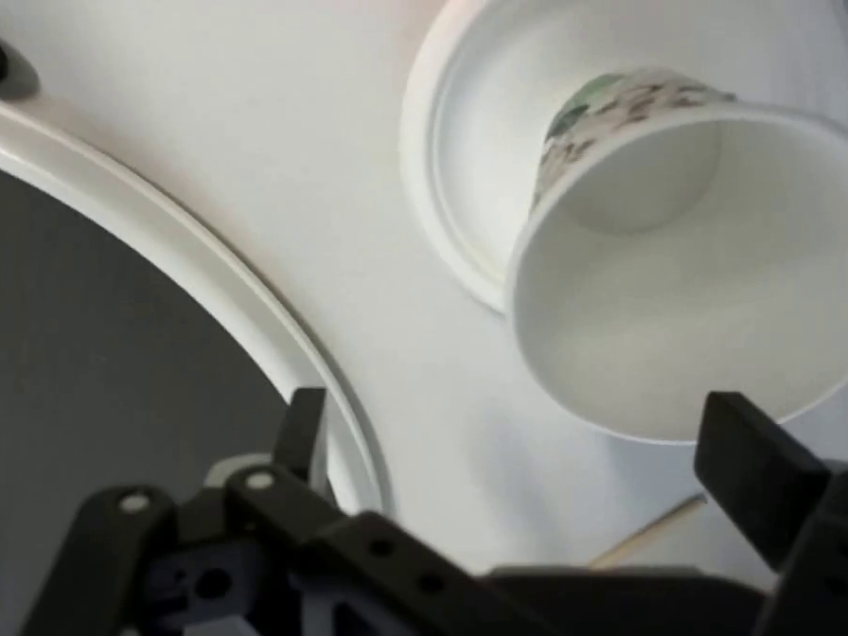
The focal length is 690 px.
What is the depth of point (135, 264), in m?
0.290
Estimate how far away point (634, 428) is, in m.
0.182
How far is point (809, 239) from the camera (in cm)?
18.1
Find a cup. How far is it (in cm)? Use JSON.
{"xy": [644, 256], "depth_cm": 26.3}
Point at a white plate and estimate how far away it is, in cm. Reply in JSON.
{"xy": [513, 53], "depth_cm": 24.4}
